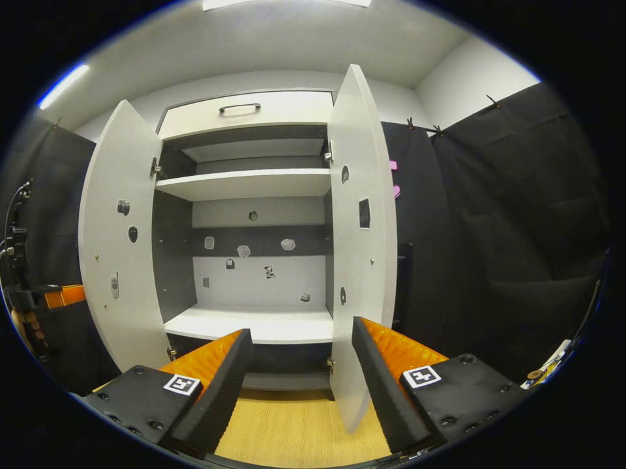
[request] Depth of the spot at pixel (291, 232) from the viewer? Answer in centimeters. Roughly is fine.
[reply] approximately 48 cm
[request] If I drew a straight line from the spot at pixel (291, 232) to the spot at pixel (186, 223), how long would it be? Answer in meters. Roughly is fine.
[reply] approximately 0.25 m
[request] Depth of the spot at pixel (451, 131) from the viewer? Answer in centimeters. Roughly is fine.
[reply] approximately 56 cm
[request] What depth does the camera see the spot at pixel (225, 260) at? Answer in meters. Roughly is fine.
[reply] approximately 0.46 m
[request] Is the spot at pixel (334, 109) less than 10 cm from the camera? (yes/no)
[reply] no
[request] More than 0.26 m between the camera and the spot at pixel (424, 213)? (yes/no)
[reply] yes
